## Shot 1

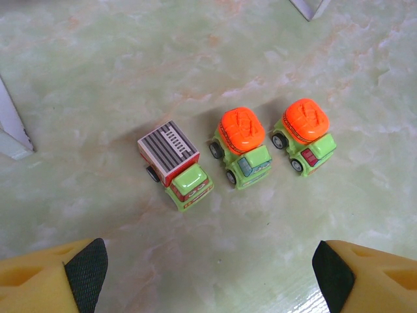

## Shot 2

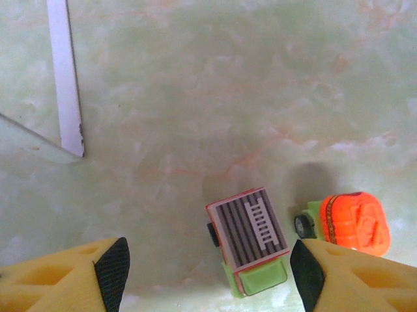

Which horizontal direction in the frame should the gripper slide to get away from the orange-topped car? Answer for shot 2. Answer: left
